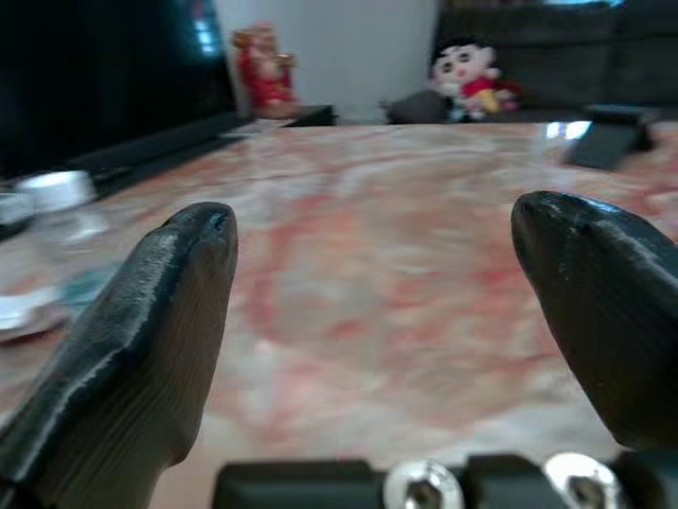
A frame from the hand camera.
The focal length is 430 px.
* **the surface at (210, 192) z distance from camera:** 25.0 in
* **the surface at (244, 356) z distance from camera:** 11.6 in
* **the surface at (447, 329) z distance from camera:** 11.6 in
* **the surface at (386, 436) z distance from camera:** 8.9 in
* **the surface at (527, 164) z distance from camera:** 22.0 in
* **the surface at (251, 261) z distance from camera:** 16.5 in
